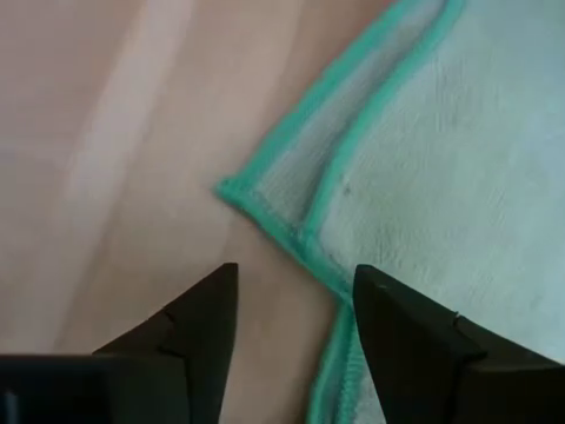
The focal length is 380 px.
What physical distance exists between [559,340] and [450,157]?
8.7cm

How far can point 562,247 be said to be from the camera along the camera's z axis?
15.8 cm

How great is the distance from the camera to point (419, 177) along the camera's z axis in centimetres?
13.2

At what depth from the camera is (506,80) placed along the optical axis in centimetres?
15.2

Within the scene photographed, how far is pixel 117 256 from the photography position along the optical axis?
0.099 metres

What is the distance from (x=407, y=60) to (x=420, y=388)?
10.9cm

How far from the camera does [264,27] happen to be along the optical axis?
0.413ft

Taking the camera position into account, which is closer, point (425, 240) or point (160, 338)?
point (160, 338)

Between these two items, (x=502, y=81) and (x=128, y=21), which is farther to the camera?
(x=502, y=81)

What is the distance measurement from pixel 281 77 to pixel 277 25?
0.060 ft

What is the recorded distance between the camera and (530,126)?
0.155m

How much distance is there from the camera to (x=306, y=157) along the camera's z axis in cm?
12.3

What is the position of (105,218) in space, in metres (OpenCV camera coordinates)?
(-0.047, 0.002, 0.099)

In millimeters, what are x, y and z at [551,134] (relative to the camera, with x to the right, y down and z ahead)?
(109, -31, 159)

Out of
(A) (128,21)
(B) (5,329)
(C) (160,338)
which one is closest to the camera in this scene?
(C) (160,338)

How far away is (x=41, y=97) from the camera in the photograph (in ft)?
0.314

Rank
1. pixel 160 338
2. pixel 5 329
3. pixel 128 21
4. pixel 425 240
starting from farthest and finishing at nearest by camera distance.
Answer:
pixel 425 240, pixel 128 21, pixel 5 329, pixel 160 338

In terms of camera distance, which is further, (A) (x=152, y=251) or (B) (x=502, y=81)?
(B) (x=502, y=81)

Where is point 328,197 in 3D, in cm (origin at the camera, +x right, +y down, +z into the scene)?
(1.4, -0.4, 11.8)

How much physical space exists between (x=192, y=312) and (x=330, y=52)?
105 mm

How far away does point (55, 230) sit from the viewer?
0.307 ft

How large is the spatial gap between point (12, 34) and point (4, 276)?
62 mm

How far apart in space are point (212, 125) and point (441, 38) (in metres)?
0.091
